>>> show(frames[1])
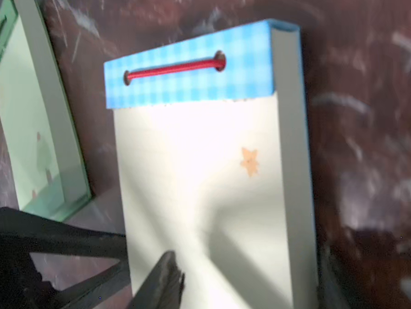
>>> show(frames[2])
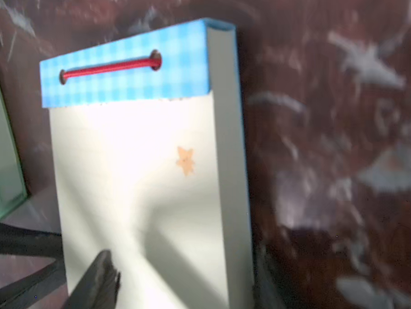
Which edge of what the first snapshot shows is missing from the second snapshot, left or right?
left

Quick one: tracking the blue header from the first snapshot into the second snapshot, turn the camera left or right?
left

